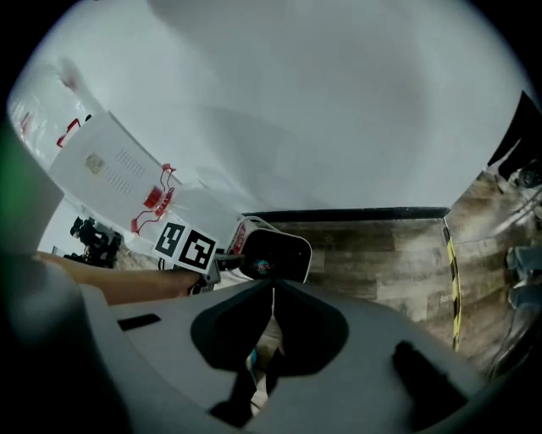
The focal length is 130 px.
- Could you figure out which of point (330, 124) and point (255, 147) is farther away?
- point (255, 147)
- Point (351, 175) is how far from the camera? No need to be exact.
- 338 mm
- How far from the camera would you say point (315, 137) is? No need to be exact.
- 266 mm
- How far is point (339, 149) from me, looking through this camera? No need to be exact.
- 279 mm
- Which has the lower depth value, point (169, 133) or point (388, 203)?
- point (169, 133)
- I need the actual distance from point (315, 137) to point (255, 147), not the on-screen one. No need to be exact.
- 156 mm
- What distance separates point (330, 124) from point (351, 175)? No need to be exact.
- 173 mm
